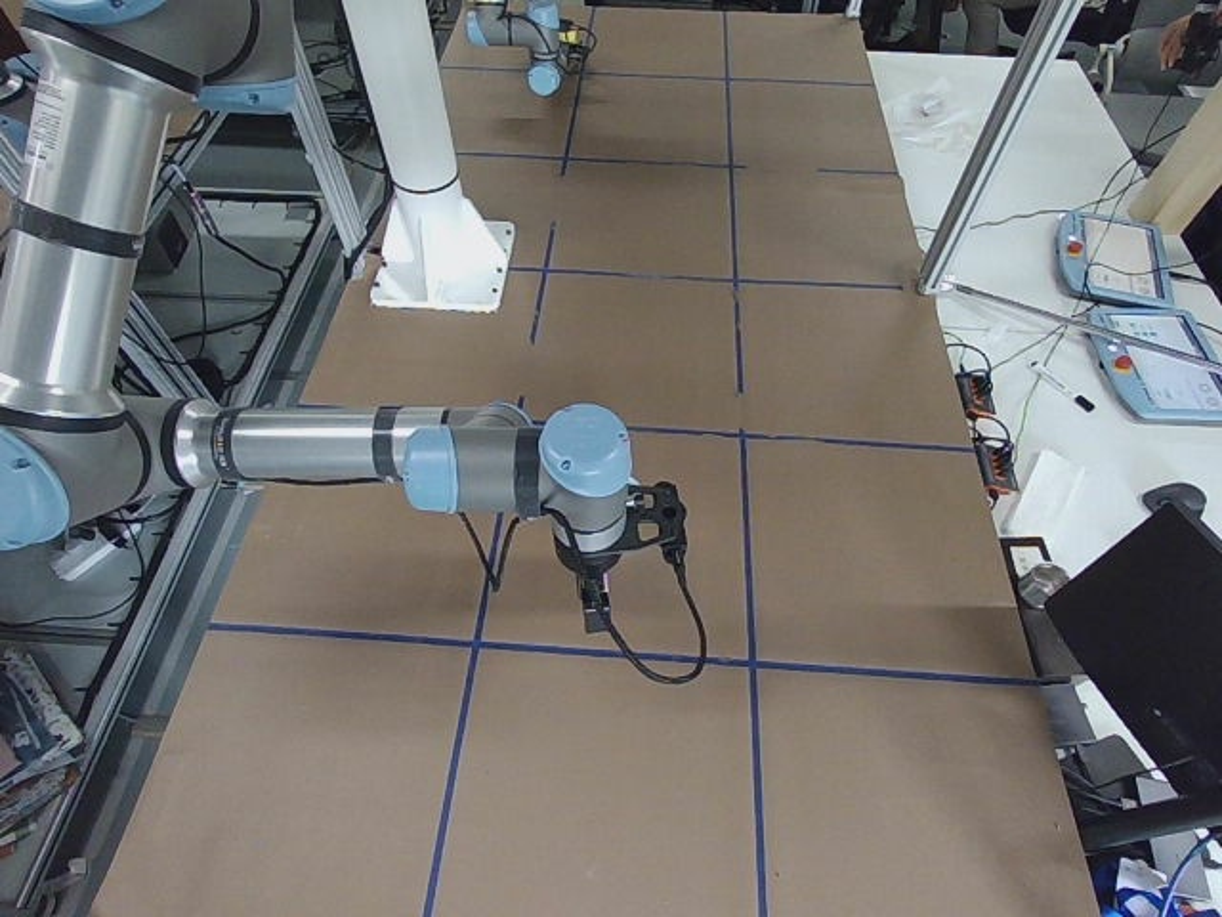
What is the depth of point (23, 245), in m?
0.546
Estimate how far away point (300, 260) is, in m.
2.582
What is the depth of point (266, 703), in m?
0.977
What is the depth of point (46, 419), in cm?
56.8
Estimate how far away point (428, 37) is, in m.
1.097
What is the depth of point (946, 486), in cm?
118.0
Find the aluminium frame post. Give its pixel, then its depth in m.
(1047, 31), 1.015 m
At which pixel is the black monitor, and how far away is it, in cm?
(1146, 614), 82.3 cm
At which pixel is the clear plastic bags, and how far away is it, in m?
(928, 121), 1.953 m
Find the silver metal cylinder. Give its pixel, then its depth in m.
(1035, 587), 1.080 m
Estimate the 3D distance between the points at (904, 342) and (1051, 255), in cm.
60.4
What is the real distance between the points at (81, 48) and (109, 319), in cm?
20.3
